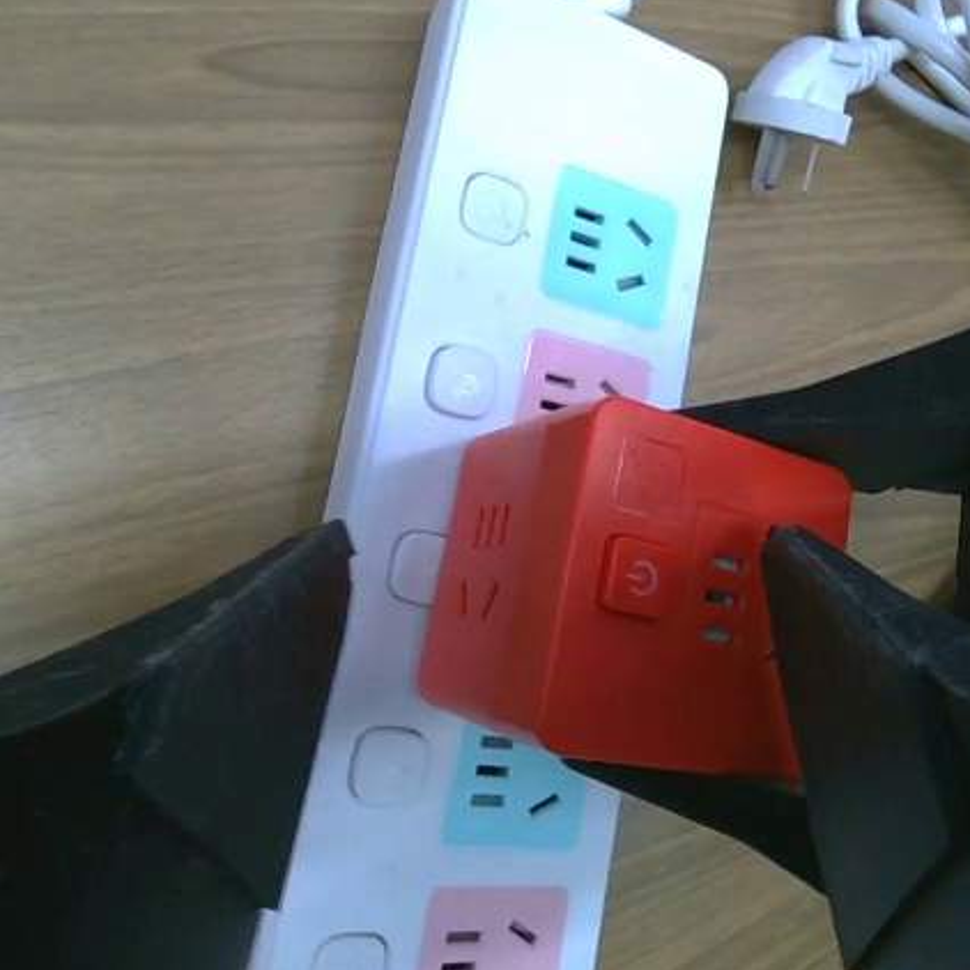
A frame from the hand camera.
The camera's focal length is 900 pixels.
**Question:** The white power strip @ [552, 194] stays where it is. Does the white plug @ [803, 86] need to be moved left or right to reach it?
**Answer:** Left

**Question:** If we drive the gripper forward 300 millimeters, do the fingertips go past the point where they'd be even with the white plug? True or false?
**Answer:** True

